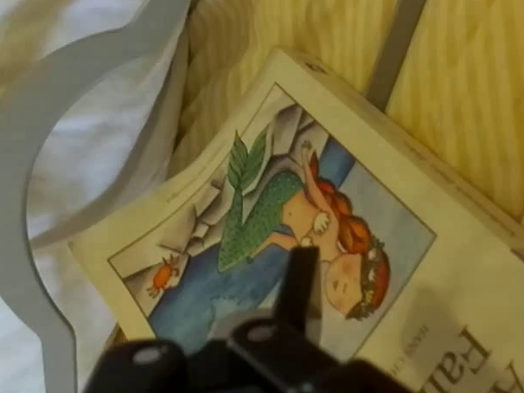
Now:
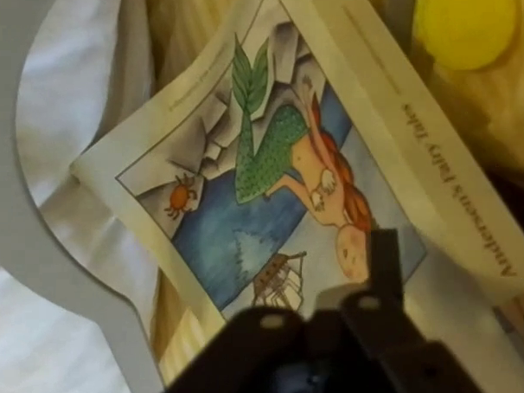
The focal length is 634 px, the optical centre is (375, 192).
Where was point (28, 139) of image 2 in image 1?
[42, 179]
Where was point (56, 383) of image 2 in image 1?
out of view
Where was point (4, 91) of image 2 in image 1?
[33, 140]
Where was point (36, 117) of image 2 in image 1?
[55, 164]
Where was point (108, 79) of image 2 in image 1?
[127, 150]
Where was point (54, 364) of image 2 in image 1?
out of view
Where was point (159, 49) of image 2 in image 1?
[180, 138]
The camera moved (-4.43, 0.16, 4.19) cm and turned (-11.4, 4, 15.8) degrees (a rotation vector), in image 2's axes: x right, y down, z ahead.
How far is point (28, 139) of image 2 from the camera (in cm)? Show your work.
Same point in image 1: (42, 179)
Lens distortion: small
Without the rotation = (42, 179) rotated by (11.4, -4, -15.8) degrees = (-28, 153)
Parallax in x = -28 - 28 = -56 px
Pixels from centre = -28 - 375 = -403 px
Depth = (focal length · move right - pixels from centre · move ahead) / parallax = (634 · (-4.43) - (-403) · 4.19) / (-56) = (-2808.62 - (-1688.57)) / (-56) = -1120.05 / (-56) = 20.0 cm
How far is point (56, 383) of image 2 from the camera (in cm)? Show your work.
Same point in image 1: out of view, so can't triangulate
Estimated depth ≈ 25.5 cm
